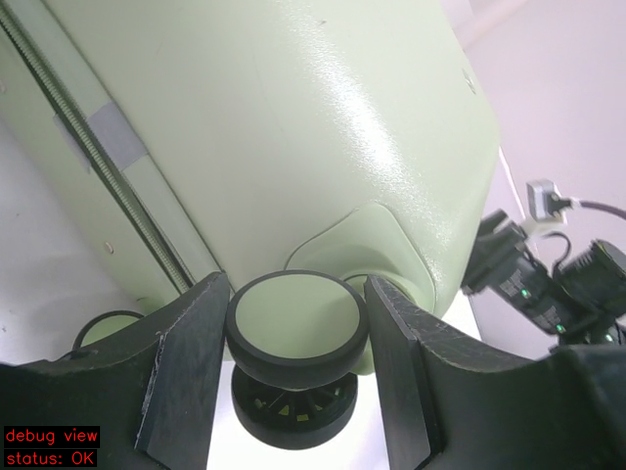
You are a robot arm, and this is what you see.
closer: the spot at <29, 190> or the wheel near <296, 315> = wheel near <296, 315>
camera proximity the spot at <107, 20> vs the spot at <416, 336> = spot at <416, 336>
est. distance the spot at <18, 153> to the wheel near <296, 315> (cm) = 28
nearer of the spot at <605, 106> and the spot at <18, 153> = spot at <18, 153>
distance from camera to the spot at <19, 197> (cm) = 28
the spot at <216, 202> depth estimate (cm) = 19
